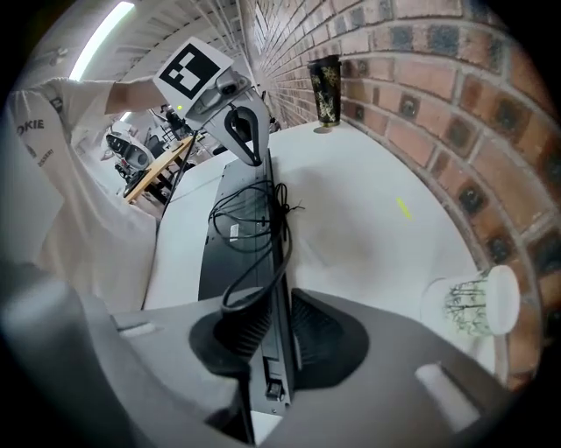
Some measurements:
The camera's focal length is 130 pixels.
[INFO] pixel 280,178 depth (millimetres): 257
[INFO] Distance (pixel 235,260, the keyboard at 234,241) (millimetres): 26
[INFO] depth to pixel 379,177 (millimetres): 198
